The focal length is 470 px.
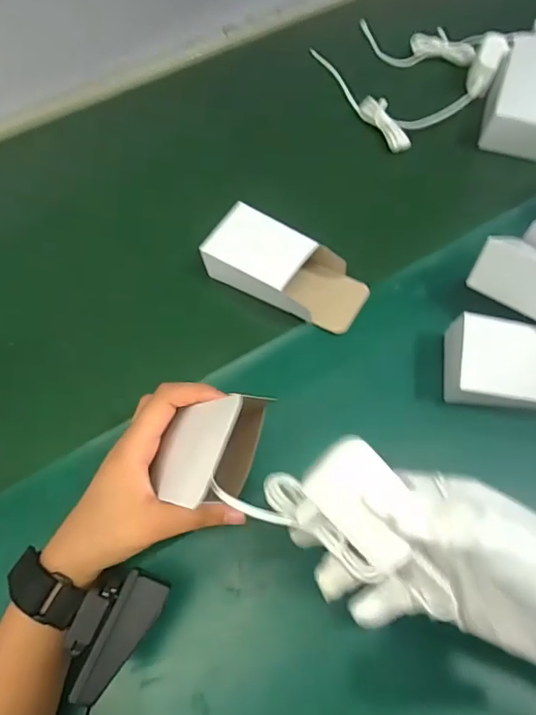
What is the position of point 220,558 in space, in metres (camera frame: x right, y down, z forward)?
(-0.036, 0.151, 0.354)

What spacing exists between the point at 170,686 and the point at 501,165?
57.1cm

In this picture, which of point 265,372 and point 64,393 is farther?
point 64,393

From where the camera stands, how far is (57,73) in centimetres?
54.3

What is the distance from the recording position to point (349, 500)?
23.5cm

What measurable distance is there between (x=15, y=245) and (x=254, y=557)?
1.393 ft

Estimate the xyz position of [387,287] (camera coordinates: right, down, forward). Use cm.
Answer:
(11.3, -6.7, 44.7)

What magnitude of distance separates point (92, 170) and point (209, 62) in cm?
19.4

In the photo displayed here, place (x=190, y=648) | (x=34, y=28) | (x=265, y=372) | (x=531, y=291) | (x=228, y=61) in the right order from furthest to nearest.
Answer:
(x=228, y=61), (x=34, y=28), (x=265, y=372), (x=531, y=291), (x=190, y=648)

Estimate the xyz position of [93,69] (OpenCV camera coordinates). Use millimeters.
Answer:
(-204, -337, 551)

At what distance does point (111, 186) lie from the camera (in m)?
0.57

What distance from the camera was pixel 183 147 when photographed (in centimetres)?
58.8

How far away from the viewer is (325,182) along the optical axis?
0.57 metres

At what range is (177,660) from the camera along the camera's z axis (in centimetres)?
33.2

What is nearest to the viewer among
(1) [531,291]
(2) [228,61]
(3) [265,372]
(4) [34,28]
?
(1) [531,291]

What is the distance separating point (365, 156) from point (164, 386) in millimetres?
395

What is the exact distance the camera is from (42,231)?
544 mm

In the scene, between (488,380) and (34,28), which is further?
(34,28)

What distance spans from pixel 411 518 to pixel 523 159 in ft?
1.51

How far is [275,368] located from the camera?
0.43m

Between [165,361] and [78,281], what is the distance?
140 millimetres

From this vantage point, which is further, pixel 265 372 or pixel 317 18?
pixel 317 18

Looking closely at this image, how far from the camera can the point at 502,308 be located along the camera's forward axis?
396mm
